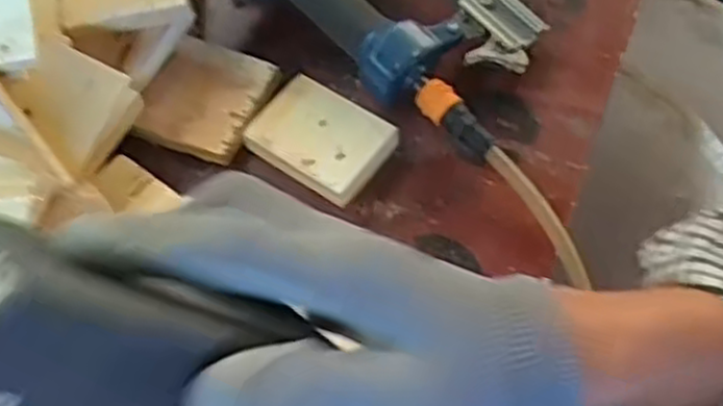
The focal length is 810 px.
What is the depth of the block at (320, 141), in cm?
58.3
